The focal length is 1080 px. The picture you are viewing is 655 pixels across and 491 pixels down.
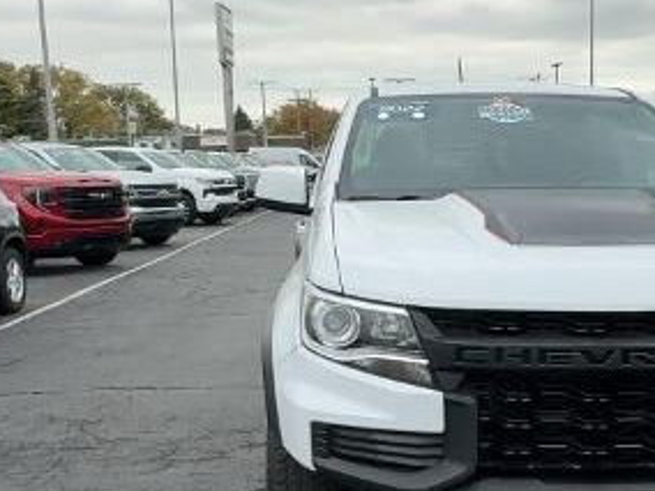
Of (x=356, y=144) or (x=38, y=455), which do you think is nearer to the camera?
(x=356, y=144)

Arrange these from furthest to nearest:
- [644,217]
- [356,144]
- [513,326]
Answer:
1. [356,144]
2. [644,217]
3. [513,326]

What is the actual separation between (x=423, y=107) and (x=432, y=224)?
1.43 metres

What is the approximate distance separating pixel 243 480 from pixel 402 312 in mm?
2685

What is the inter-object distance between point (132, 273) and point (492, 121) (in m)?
11.8

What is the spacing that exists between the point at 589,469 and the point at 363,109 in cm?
248

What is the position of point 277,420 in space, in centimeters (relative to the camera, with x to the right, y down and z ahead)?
(-16, 56, 345)

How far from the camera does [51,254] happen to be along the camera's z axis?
51.9 ft

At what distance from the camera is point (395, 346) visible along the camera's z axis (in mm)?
3100

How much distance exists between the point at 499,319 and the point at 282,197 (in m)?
2.49

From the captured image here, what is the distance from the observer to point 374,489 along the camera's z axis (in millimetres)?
3034

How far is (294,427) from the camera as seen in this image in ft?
10.7

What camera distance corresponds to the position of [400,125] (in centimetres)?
484

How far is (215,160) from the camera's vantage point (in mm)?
34764

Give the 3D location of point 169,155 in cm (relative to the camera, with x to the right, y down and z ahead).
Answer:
(-408, -231, 2933)

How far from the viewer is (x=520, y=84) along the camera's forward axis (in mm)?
5304

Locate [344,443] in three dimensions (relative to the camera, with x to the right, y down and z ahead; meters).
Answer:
(0.05, 0.58, 3.13)

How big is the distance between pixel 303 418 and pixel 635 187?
202cm

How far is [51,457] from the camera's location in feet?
20.0

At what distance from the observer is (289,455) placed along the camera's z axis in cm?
346

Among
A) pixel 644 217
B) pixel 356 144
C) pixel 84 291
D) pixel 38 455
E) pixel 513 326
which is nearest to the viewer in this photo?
pixel 513 326

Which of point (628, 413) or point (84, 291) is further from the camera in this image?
point (84, 291)

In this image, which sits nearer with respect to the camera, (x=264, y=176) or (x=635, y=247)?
(x=635, y=247)
